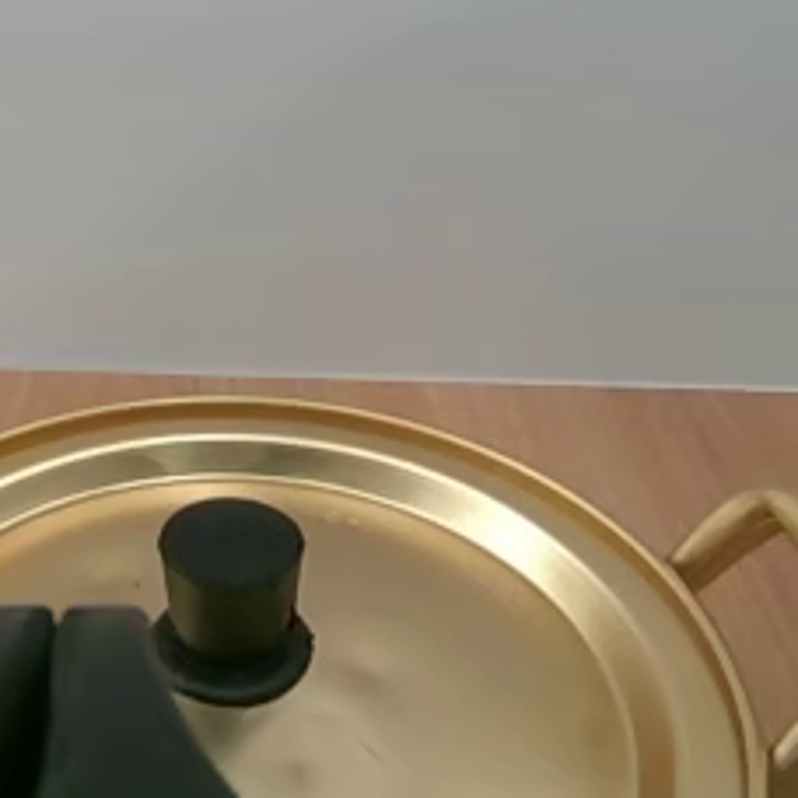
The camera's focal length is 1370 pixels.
[INFO] the lid at (509, 757) camera distance: 21.7 cm
[INFO] the small black knob at (229, 638) - width: 2.0 cm
[INFO] true length of the small black knob at (229, 638): 3.3 cm
